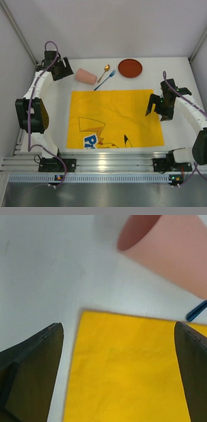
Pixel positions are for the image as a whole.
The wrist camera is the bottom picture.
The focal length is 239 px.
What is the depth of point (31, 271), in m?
0.28
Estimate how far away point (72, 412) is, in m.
0.31
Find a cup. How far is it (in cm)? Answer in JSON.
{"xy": [179, 243], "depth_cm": 22.7}
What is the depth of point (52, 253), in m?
0.28
